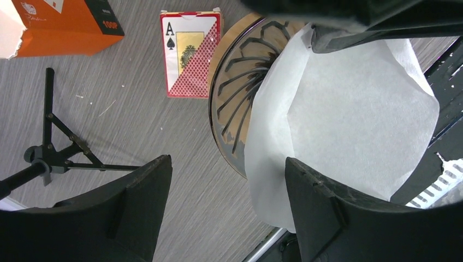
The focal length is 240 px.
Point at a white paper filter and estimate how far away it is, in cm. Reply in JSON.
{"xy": [344, 114], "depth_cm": 13.1}
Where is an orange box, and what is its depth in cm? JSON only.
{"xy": [48, 27], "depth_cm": 17.9}
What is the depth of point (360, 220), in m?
0.063
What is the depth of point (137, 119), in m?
0.320
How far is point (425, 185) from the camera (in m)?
0.297
